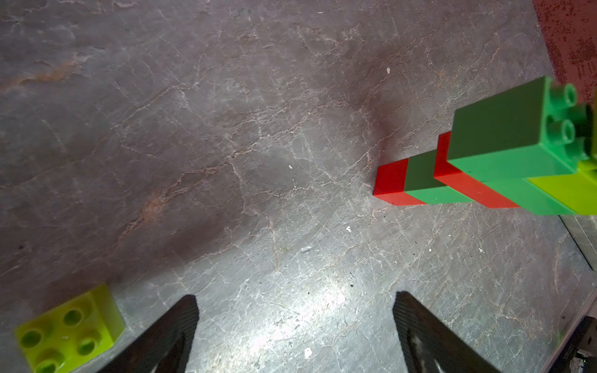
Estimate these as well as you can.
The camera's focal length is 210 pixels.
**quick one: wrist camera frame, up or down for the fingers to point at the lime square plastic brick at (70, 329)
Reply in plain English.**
Shift down.

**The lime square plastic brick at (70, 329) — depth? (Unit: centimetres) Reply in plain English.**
10.9 centimeters or so.

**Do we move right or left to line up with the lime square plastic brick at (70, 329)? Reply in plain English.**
Left for the lime square plastic brick at (70, 329).

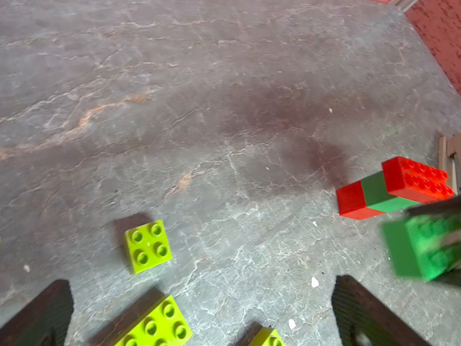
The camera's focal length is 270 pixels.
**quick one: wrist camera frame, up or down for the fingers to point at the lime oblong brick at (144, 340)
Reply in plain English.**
Shift down.

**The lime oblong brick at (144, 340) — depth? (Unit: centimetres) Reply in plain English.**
18.9 centimeters or so.

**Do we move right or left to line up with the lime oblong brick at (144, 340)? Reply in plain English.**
Left for the lime oblong brick at (144, 340).

